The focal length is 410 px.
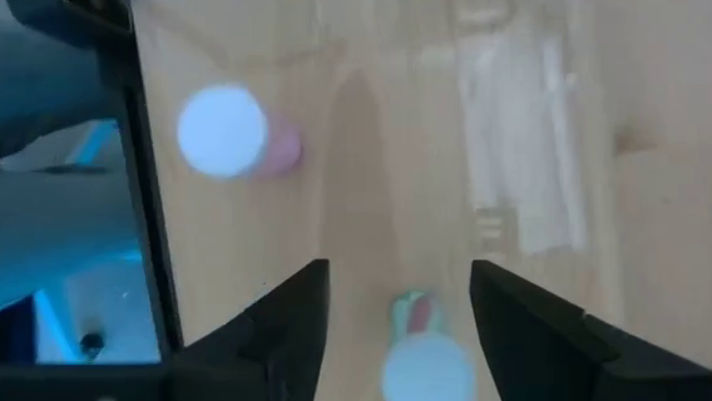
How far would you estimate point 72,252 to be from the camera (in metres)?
0.512

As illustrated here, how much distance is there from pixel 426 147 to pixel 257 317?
0.121 meters

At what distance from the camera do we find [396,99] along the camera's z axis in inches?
6.85

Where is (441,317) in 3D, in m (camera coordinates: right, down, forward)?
(0.038, 0.052, 0.178)

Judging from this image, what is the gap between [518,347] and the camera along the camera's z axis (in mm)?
79

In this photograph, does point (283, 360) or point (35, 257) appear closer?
point (283, 360)

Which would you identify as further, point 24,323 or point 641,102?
point 24,323

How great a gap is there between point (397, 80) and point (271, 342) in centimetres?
13.6

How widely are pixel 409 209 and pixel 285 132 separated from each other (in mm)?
62

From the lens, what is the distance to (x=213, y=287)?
186 mm

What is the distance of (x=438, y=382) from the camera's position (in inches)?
4.57

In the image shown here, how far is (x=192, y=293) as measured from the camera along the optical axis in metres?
0.187

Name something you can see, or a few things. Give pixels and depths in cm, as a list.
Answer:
- bottle (428, 367): 11.6 cm

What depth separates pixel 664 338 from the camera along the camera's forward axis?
0.211 m

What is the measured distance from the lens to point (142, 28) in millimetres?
183

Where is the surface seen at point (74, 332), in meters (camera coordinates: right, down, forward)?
(-0.674, 0.317, 0.981)

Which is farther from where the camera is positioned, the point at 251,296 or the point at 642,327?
the point at 642,327

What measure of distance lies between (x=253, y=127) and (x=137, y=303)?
3.416ft
